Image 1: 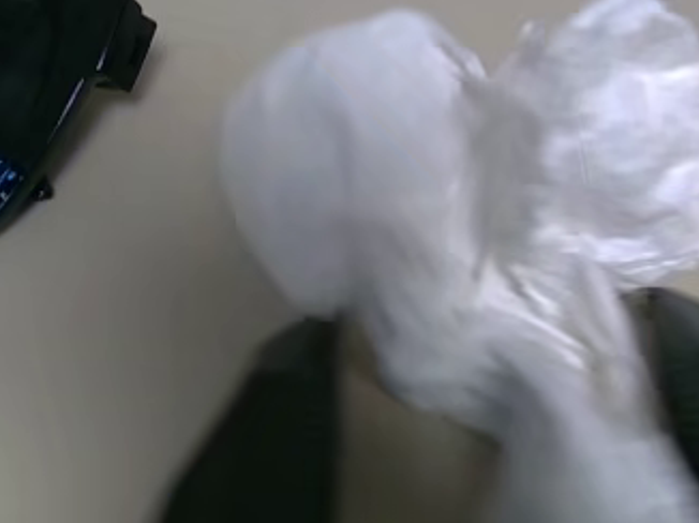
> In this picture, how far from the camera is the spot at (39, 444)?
0.117 m or so.
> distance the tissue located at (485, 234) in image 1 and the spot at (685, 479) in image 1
Somewhere around 0.037 m.
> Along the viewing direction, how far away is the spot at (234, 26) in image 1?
The spot at (234, 26) in image 1 sits about 0.154 m away.
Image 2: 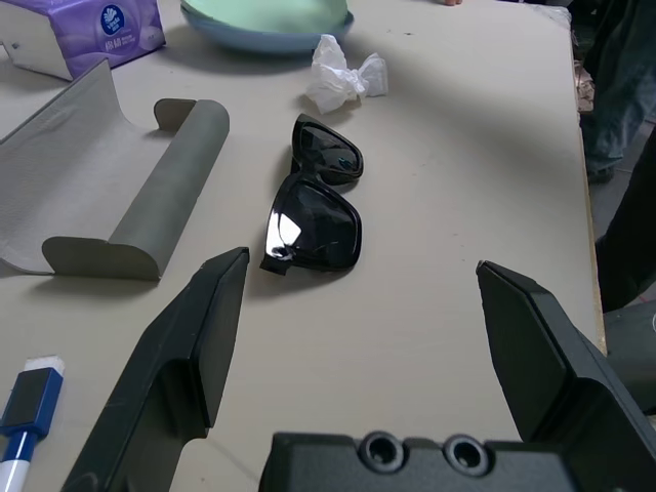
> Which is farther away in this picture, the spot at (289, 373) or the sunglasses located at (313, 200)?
I think the sunglasses located at (313, 200).
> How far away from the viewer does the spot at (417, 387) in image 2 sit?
Looks like 0.181 m.
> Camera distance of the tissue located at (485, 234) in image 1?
Maybe 0.103 m.
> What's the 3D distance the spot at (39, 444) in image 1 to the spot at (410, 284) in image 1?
0.056 m or so.
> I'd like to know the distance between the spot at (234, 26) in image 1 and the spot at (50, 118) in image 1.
It comes to 0.037 m.
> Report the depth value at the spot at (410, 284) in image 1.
About 0.102 m.
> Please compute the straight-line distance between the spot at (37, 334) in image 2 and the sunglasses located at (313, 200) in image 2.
Looks like 0.154 m.
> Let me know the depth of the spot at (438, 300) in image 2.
0.214 m.
